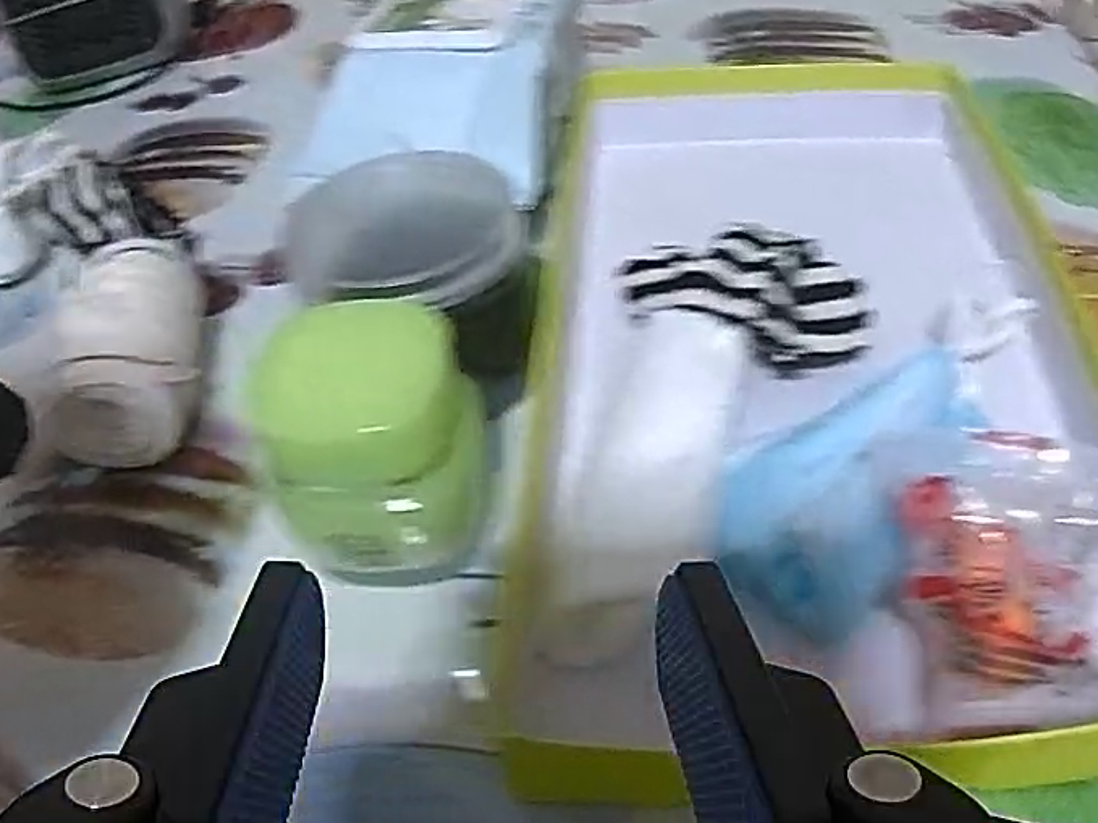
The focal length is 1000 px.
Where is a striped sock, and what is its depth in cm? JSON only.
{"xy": [755, 277], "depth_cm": 26.4}
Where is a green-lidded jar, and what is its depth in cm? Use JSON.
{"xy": [367, 438], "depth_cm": 21.9}
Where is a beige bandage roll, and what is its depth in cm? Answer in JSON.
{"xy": [125, 366], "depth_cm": 28.2}
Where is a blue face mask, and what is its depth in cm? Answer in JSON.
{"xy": [812, 503], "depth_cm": 21.5}
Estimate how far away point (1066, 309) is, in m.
0.25
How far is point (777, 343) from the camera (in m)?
0.26
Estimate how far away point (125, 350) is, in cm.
28.6
